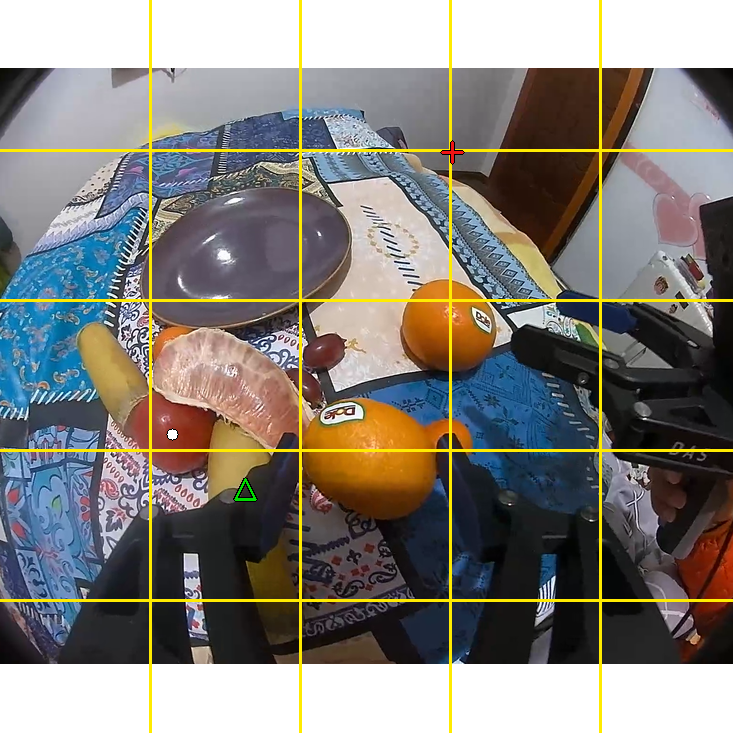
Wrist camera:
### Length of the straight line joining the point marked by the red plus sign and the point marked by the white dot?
85.2 inches.

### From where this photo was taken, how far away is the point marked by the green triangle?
3.0 inches.

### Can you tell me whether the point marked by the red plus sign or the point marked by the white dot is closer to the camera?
The point marked by the white dot.

